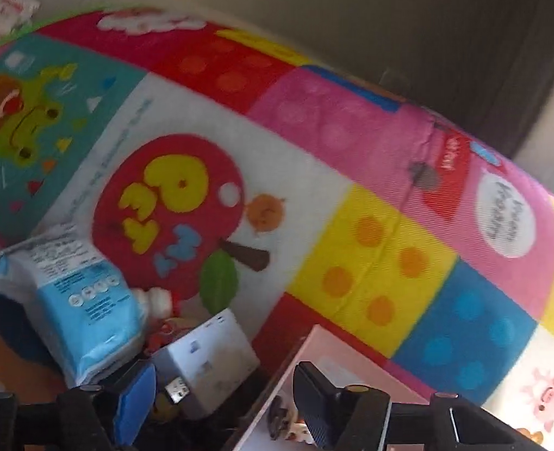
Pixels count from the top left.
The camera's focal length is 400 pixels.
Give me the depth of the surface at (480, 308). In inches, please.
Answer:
I'd say 11.3 inches.
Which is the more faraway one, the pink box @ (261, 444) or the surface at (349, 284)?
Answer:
The surface at (349, 284), I'd say.
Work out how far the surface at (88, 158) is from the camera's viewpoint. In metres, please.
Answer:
Depth: 0.313 metres.
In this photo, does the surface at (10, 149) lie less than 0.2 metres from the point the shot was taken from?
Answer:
No
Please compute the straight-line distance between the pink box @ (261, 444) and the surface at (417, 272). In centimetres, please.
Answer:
roughly 16.7 centimetres
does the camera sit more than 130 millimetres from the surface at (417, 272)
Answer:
Yes
